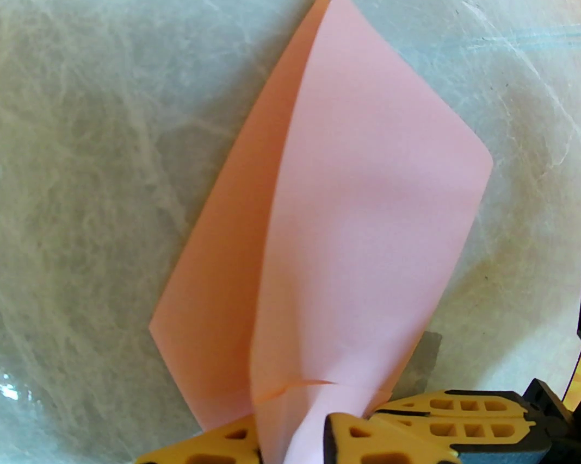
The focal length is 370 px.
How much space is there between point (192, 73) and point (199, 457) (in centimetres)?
8.5

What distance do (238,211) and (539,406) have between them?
0.520 ft

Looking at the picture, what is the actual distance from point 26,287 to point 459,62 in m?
0.157

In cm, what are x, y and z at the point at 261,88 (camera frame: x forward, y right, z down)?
(8.3, -0.7, -3.4)

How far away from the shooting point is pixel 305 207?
95 mm

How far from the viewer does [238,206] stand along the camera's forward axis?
8.6cm

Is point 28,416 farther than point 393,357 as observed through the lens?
No

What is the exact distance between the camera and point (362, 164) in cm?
10.1

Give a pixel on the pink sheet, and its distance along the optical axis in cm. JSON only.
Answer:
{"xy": [365, 193], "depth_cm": 10.4}

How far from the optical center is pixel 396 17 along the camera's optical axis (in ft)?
0.328

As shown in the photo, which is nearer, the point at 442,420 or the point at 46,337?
the point at 46,337

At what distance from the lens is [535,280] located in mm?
193

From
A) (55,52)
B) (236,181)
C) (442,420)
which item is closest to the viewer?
(55,52)

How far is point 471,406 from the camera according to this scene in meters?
0.123

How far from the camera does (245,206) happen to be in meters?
0.087

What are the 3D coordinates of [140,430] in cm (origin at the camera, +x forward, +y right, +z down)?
(8.2, -4.1, 5.4)

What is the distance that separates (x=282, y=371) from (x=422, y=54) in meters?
0.112

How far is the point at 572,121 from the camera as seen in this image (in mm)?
204
